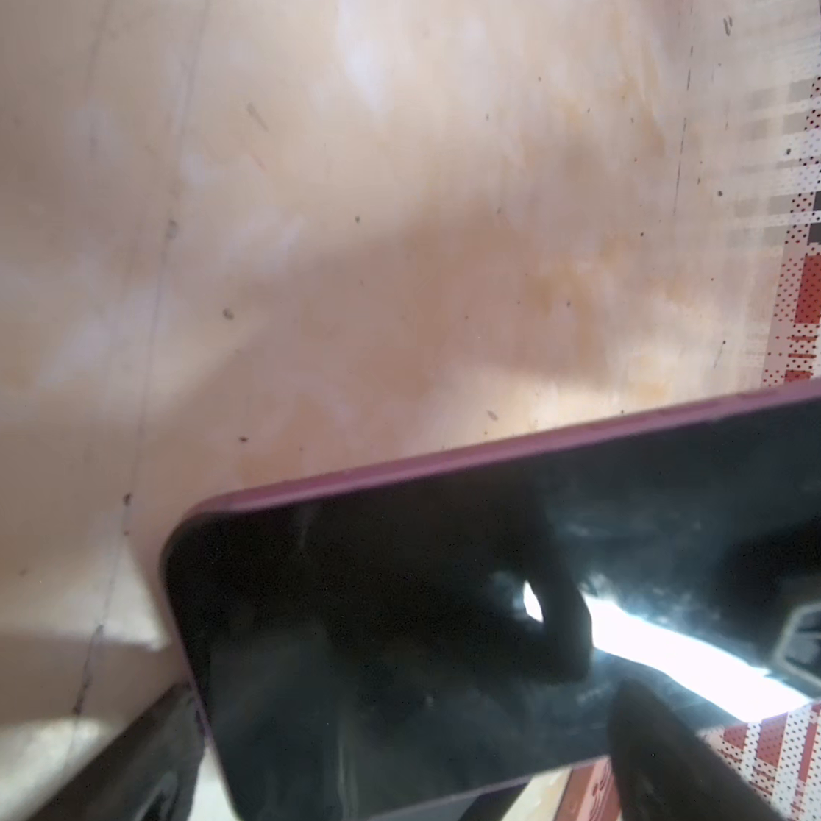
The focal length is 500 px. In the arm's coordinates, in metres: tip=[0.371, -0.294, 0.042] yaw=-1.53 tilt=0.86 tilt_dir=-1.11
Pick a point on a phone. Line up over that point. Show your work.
Phone: at (528, 605)
Spot straight below the gripper: (386, 708)
Error right in the image ≈ 0.020 m
Error up in the image ≈ 0.019 m
Image right, in the arm's axes = (cos(yaw), sin(yaw)) = (cos(-1.53), sin(-1.53)) = (0.041, -0.999)
Image up, in the arm's axes = (-sin(yaw), cos(yaw)) = (0.999, 0.041)
Move = error right × image right + error up × image up = 0.020 × (0.041, -0.999) + 0.019 × (0.999, 0.041) = (0.020, -0.019) m
Goal = tip + move = (0.371, -0.294) + (0.020, -0.019) = (0.391, -0.313) m
Length of the move = √(0.020² + (-0.019)²) = 0.028 m
Lined up before the move (within 0.02 m)? 0.028 ≥ 0.02, so no
